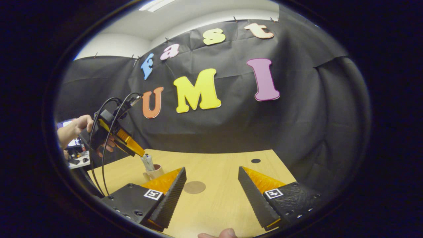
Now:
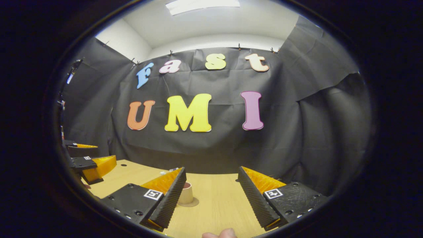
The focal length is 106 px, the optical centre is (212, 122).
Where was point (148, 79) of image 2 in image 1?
[152, 68]
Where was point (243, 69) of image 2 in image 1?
[246, 38]
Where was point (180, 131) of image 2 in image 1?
[191, 111]
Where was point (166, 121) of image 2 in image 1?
[176, 103]
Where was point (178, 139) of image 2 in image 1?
[190, 120]
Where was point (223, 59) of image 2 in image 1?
[221, 32]
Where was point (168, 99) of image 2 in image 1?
[174, 82]
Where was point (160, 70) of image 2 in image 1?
[161, 58]
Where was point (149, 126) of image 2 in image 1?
[162, 112]
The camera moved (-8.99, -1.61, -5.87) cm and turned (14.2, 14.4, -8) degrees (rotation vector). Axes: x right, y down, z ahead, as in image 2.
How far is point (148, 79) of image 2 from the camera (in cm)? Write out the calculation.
In image 1: (152, 68)
Lens distortion: too large to triangulate
Depth by eye: about 88.9 cm
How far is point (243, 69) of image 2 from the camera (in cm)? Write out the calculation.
In image 1: (246, 38)
Lens distortion: too large to triangulate
Depth by eye: about 78.2 cm
